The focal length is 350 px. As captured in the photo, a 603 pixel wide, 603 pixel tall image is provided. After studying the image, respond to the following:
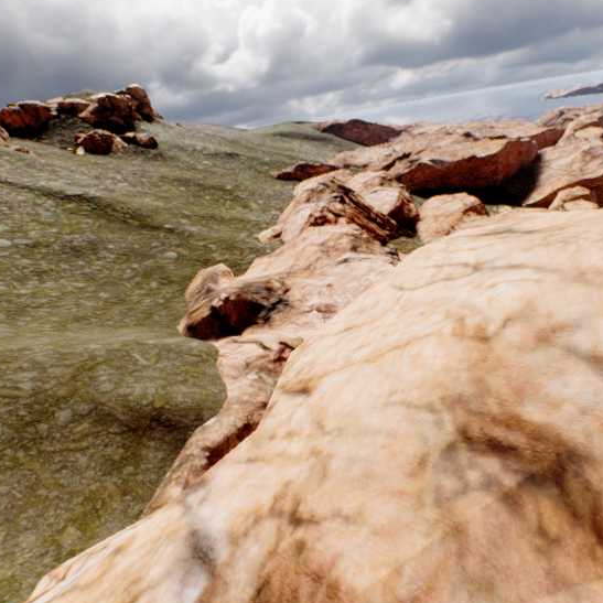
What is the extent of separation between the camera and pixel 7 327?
2070cm

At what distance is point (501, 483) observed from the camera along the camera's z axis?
102 inches

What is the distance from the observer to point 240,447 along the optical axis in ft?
13.9

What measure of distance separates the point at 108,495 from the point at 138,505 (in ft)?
3.56

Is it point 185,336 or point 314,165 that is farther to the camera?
point 314,165

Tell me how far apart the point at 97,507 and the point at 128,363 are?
7037 mm

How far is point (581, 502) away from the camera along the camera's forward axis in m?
2.40

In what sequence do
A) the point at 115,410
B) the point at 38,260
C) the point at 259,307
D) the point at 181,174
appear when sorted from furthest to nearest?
the point at 181,174, the point at 38,260, the point at 259,307, the point at 115,410

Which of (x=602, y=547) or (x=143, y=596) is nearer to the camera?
(x=602, y=547)

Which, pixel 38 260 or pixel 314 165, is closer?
pixel 38 260

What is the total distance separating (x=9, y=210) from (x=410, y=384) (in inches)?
1750

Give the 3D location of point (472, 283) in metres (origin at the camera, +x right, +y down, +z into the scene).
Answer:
(2.36, -0.24, 4.83)

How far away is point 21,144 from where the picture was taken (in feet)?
192

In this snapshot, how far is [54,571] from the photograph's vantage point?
8.93 meters

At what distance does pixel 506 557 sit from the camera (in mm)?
2332

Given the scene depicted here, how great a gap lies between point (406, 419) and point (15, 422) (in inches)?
607

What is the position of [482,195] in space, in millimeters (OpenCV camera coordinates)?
(36704, -21312, 71902)

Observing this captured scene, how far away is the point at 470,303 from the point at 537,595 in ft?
9.53

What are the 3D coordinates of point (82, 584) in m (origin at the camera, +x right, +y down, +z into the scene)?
(-2.20, 2.85, 3.45)

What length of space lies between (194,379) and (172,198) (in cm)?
3859

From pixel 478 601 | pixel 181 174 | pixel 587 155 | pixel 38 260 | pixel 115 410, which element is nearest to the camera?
pixel 478 601

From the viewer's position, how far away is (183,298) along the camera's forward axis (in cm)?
2948

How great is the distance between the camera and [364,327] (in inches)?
222
